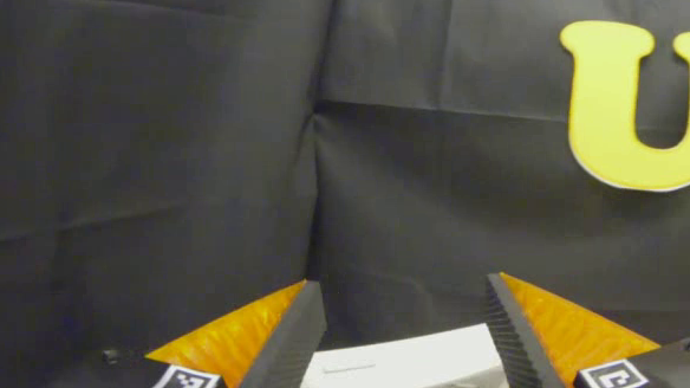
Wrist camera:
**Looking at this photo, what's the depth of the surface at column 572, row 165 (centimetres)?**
Depth: 58.5 cm.

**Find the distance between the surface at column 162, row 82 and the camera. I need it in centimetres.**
Looks like 56.7 cm.

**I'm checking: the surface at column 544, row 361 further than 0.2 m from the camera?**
Nope.

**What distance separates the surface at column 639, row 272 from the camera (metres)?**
It's about 0.542 m away.

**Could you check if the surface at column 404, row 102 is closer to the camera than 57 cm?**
Nope.

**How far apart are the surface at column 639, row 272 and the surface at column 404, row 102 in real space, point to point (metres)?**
The distance is about 0.618 m.

